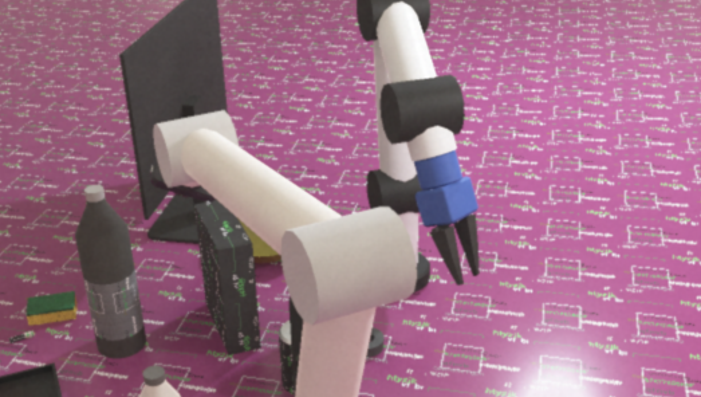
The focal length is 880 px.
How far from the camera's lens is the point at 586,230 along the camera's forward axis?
1.871 metres

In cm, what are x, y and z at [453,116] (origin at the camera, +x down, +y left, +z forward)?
(-12.0, -15.0, 131.3)

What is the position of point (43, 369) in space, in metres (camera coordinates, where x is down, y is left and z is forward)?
(0.292, 0.525, 1.457)

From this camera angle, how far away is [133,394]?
1413 millimetres

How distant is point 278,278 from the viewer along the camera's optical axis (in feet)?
5.648

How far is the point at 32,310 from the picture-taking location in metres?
1.583

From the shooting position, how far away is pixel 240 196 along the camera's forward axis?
0.918m

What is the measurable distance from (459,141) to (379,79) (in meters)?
0.774

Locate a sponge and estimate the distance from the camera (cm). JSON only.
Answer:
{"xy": [51, 307], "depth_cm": 159.0}

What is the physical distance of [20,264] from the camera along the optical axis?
1.777 m

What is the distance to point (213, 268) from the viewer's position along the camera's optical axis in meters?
1.476

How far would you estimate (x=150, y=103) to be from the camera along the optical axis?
162.7 cm

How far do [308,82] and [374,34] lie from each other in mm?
1206
